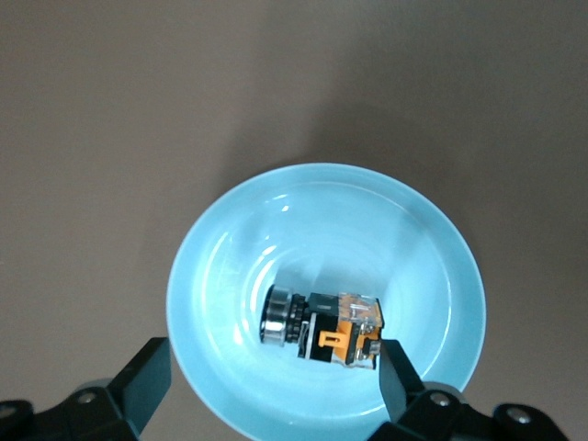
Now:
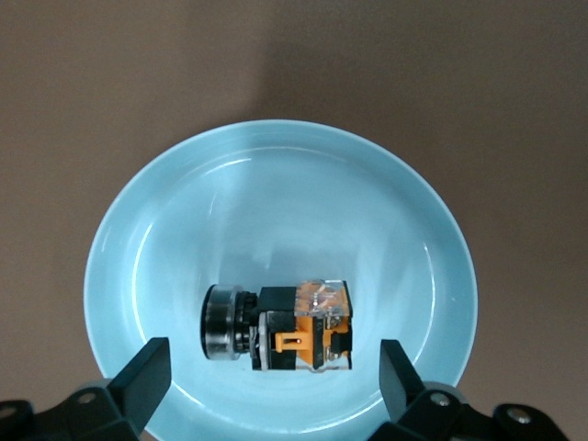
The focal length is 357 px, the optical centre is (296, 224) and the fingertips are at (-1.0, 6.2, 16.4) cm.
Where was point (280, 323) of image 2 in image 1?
[325, 323]
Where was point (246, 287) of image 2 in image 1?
[298, 290]
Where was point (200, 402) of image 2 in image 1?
[240, 379]
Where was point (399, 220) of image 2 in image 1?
[426, 251]
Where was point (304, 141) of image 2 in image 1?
[349, 179]
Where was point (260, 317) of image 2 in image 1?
[312, 316]
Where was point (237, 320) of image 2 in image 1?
[290, 315]
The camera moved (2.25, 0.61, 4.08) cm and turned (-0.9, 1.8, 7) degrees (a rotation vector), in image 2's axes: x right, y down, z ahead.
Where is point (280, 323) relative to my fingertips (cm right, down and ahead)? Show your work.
Same point in image 1: (325, 323)
Lens distortion: small
With the camera's turn undone = (325, 323) rotated by (0.9, -1.8, -7) degrees = (325, 313)
Parallax in x = 325 - 280 = 45 px
Pixels from centre = 325 - 296 = 29 px
Depth = (focal length * move right - pixels from centre * move ahead) / parallax = (357 * 2.25 - 29 * 4.08) / 45 = (803.25 - 118.32) / 45 = 684.93 / 45 = 15.2 cm
Right of the camera = (x - centre x) * depth / focal length = (280 - 296) * 15.2 / 357 = -0.7 cm
Down from the camera = (y - centre y) * depth / focal length = (323 - 224) * 15.2 / 357 = 4.2 cm
From the fingertips = (right, down, depth) - fingertips = (-0.7, 4.2, 15.2) - (-1.0, 6.2, 16.4) = (0.3, -2.0, -1.2) cm
Between the fingers? no
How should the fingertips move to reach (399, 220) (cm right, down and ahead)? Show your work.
Same point in image 1: (426, 251)
Lens distortion: small, but the point shifts too little to triangulate reliably
Depth ≈ 16.7 cm
Right of the camera = (x - centre x) * depth / focal length = (399 - 296) * 16.7 / 357 = 4.8 cm
Down from the camera = (y - centre y) * depth / focal length = (220 - 224) * 16.7 / 357 = -0.2 cm
From the fingertips = (right, down, depth) - fingertips = (4.8, -0.2, 16.7) - (-1.0, 6.2, 16.4) = (5.8, -6.4, 0.3) cm
Between the fingers? no
